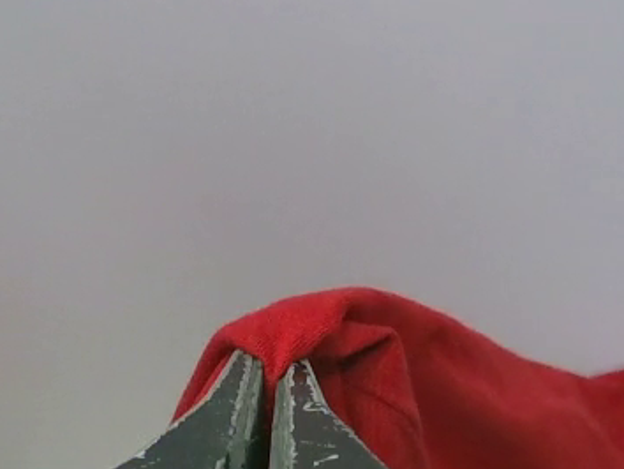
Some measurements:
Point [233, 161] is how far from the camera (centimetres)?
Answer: Roughly 60.5 centimetres.
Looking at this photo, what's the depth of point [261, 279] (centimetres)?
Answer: Maybe 67.8 centimetres.
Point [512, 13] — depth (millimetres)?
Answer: The depth is 605 millimetres.
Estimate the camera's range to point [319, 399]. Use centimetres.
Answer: I'd say 11.0 centimetres.
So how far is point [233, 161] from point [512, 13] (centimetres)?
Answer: Roughly 27.1 centimetres.
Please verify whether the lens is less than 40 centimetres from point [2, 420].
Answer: no
